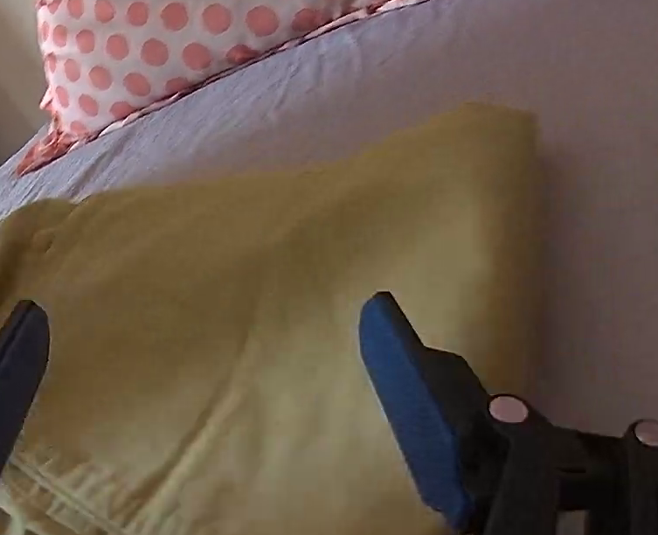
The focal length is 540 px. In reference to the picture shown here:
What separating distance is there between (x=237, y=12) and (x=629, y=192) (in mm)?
374

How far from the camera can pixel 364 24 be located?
16.02 inches

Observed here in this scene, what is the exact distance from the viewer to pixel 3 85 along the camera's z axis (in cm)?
77.3

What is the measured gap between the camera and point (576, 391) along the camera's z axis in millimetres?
138

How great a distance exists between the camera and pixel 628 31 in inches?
9.25

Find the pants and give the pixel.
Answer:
(252, 340)

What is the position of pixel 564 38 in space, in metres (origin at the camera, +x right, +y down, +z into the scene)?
(0.138, -0.117, 0.261)

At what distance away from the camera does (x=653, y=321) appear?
13.8cm

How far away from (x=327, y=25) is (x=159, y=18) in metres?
0.160

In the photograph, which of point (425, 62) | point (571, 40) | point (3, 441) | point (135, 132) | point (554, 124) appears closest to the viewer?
point (3, 441)

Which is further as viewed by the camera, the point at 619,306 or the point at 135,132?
the point at 135,132

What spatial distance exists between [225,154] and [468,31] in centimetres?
18.3

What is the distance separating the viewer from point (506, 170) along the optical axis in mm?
179

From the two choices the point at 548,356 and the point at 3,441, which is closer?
the point at 3,441

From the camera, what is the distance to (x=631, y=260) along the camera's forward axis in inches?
6.11

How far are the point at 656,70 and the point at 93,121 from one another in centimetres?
51.5

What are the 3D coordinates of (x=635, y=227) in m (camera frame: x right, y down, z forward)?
(0.105, -0.008, 0.161)

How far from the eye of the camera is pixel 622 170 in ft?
0.585
